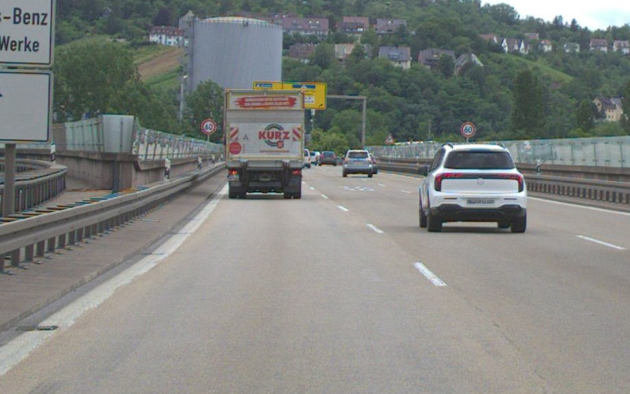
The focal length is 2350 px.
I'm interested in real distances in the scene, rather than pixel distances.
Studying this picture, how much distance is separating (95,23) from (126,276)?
3.35 m

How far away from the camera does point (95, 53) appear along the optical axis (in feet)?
95.3

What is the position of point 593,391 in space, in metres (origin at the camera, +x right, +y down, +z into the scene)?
(1.78, 1.24, 15.03)

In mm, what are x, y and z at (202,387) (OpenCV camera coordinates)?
(-723, 1213, 15170)

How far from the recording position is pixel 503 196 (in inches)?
1695

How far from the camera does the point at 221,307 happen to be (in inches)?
887

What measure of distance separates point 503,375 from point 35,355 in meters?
3.60

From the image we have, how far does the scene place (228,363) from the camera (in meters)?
16.8

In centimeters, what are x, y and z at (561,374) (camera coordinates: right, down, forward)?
(169, 121, 1608)

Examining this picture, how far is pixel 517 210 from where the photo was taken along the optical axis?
43.1 metres

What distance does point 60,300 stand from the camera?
22.6m

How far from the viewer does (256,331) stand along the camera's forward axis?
19.6 metres

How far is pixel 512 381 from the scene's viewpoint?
1560 centimetres

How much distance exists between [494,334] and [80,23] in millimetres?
11030

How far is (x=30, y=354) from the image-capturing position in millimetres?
17211
